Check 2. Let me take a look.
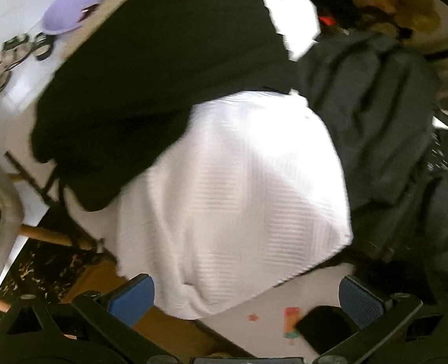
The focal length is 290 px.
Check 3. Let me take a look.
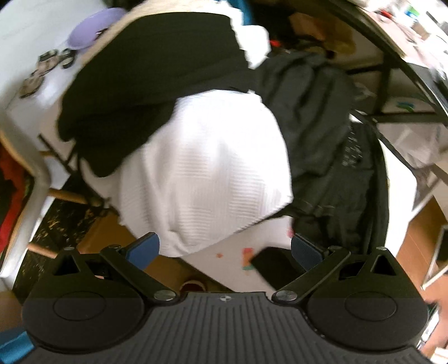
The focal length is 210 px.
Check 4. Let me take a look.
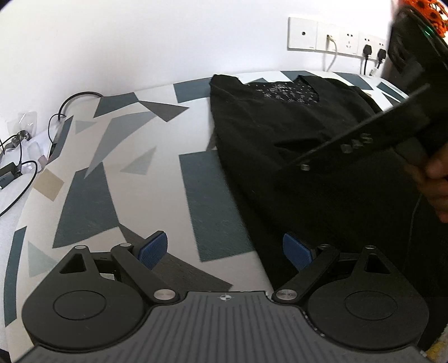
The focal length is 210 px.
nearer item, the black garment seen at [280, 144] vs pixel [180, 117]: The black garment seen at [280, 144]
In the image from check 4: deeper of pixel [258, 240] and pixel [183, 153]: Pixel [183, 153]
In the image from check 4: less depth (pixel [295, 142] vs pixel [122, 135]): Pixel [295, 142]
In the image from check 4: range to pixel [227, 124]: 0.282 meters
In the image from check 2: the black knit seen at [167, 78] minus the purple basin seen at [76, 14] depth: -0.932 meters
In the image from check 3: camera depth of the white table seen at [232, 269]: 0.355 meters
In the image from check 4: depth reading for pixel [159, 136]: 0.295 meters
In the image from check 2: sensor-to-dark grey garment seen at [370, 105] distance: 0.346 meters
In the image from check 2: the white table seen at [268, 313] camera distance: 0.346 meters
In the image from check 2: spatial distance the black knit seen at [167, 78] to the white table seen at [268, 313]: 0.309 meters
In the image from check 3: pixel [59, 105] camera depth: 0.383 meters
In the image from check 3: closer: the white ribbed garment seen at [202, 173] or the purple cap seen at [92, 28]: The white ribbed garment
